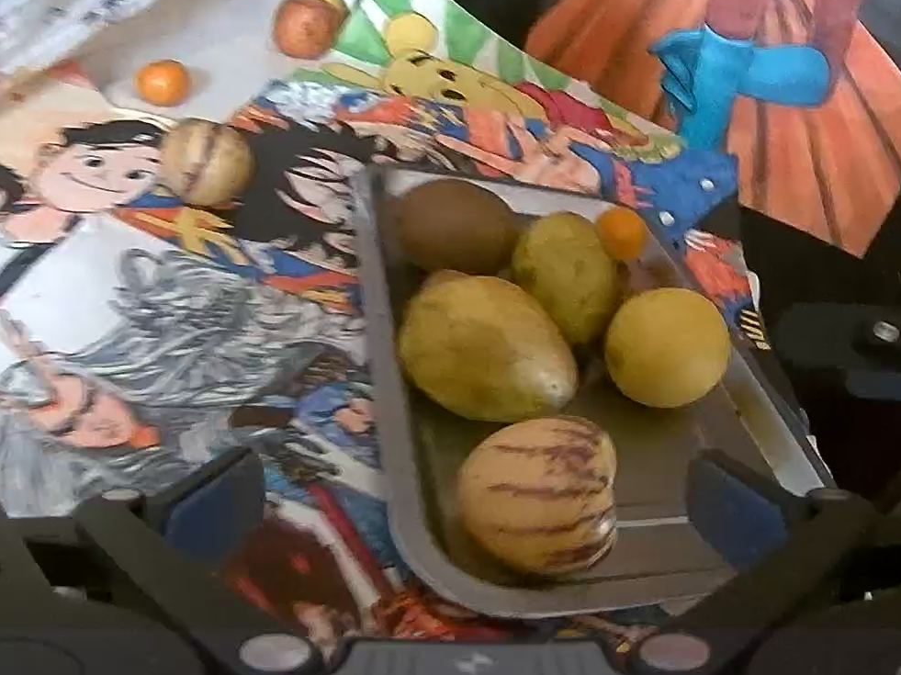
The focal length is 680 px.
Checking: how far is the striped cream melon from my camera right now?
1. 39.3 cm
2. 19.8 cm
2. 19.8 cm

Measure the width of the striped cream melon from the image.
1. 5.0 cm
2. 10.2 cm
1. 5.0 cm

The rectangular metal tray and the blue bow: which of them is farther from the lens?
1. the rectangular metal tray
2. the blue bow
2. the blue bow

